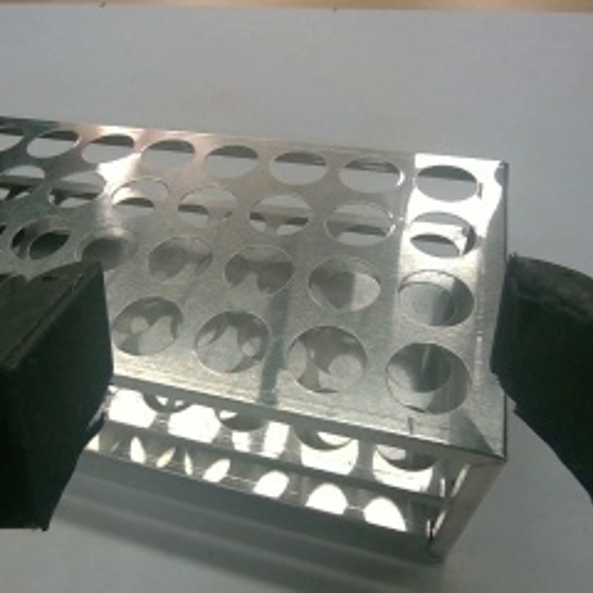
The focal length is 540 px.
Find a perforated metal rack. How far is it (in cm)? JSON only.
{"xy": [302, 260], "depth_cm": 14.6}
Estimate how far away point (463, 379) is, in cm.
10.4
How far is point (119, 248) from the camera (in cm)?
15.5
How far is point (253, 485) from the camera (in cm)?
17.0
